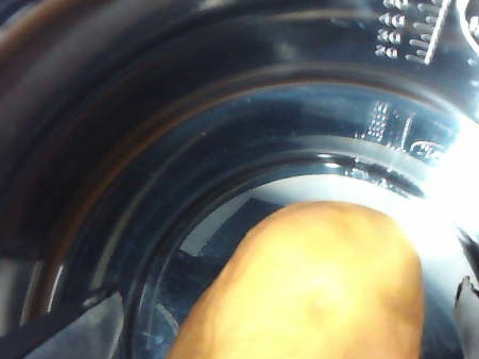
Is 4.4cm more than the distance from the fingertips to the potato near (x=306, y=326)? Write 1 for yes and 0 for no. 1
